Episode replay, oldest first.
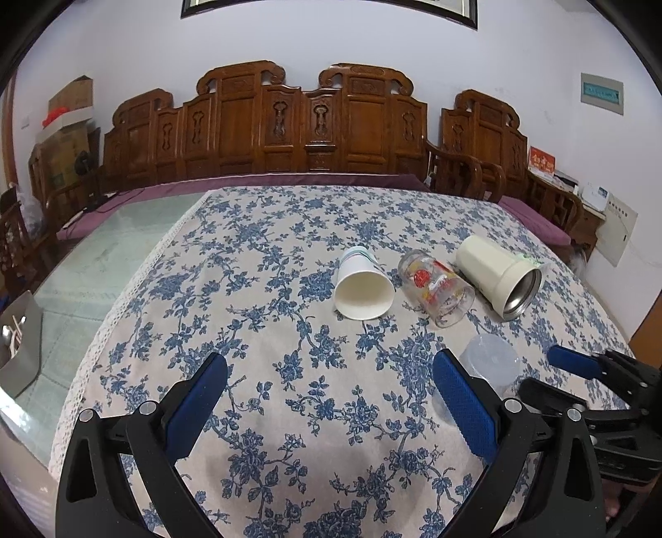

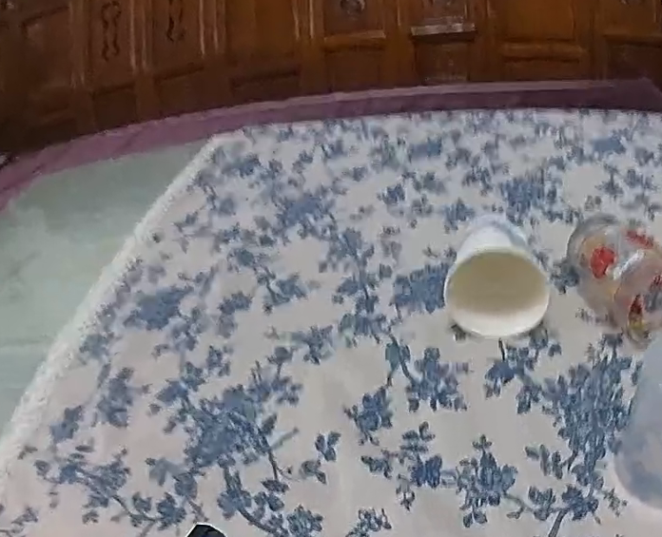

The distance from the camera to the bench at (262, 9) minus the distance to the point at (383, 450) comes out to 112.9 cm.
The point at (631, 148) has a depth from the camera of 66.5 cm.
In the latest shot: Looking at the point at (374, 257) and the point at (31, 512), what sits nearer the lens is the point at (31, 512).
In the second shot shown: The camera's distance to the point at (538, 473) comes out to 29.1 cm.
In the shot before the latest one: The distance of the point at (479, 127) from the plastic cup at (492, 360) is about 161.7 cm.
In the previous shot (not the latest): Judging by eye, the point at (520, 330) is 29.6 cm from the camera.
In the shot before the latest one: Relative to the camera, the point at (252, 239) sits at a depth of 45.6 cm.
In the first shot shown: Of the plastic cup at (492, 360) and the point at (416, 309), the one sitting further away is the point at (416, 309).
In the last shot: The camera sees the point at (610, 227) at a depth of 39.4 cm.
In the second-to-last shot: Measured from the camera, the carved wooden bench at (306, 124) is 116.8 cm away.
